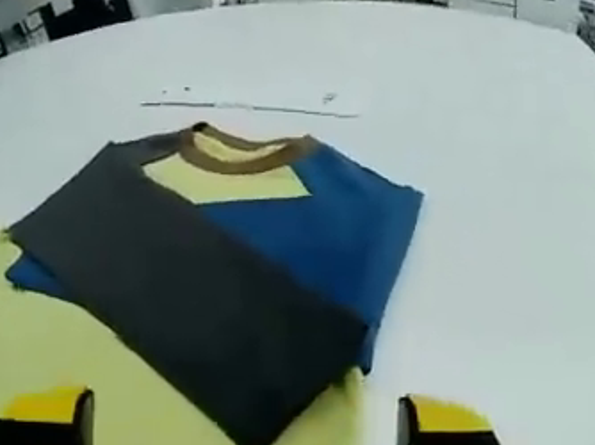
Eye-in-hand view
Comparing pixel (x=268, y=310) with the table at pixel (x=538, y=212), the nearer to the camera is pixel (x=268, y=310).
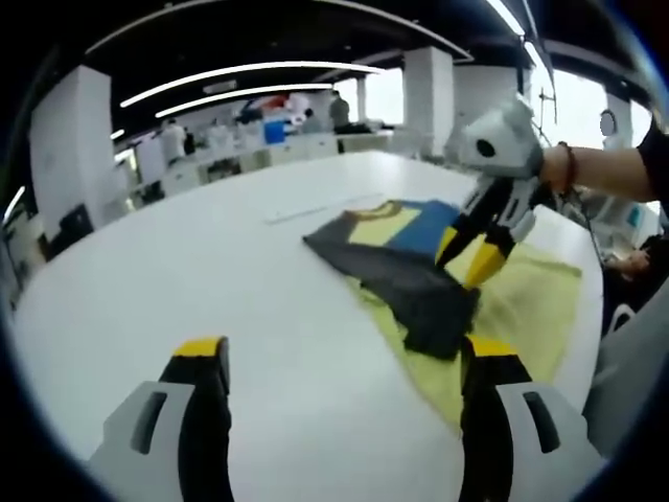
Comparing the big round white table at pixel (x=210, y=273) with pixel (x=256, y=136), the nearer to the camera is the big round white table at pixel (x=210, y=273).
